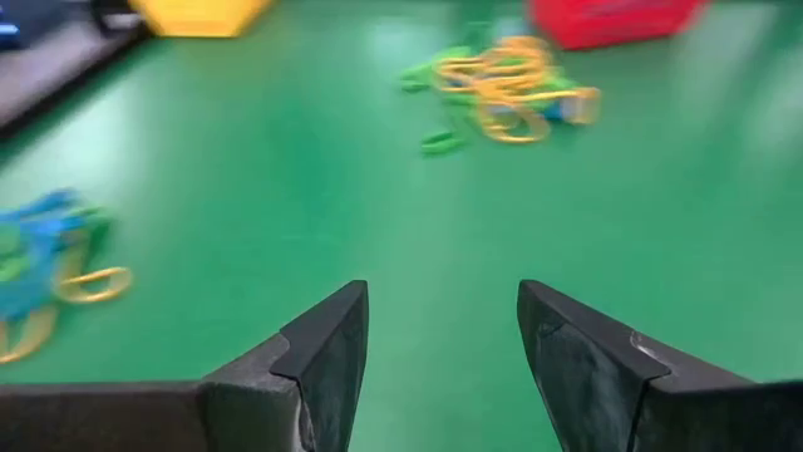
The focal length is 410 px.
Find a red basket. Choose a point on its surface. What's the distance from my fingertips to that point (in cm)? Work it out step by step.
Where the fingertips would meet: pixel (443, 301), depth ≈ 11.0 cm
Red basket: pixel (586, 24), depth ≈ 35.9 cm
Forward = object depth - fingertip depth = 35.9 - 11.0 = 24.9 cm
Right of the fingertips ≈ 15.2 cm
Down from the fingertips ≈ -20.2 cm
Total distance = √(forward² + right² + down²) = √(24.9² + 15.2² + (-20.2)²) = 35.5 cm
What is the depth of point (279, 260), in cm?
24.0
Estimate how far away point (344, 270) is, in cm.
23.2
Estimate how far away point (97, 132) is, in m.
0.346
